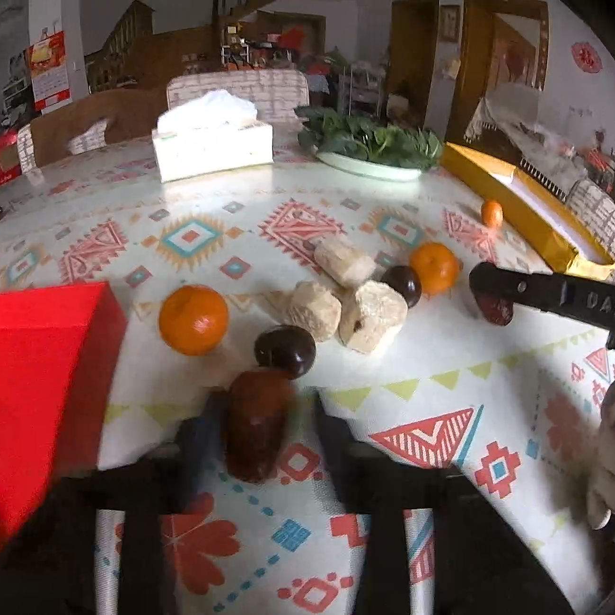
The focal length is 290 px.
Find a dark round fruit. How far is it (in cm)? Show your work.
Pixel: (287, 347)
Opposite edges: (258, 337), (314, 361)
Apparent size = √((314 − 258)² + (361 − 337)²) = 61 px
True size ≈ 2.8 cm
Depth = focal length × true size ÷ apparent size = 290 × 2.8 ÷ 61 = 13.3 cm
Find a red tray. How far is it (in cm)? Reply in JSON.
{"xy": [51, 351], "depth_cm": 14.6}
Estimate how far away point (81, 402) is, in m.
0.106
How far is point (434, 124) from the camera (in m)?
2.022
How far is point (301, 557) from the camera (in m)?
0.088
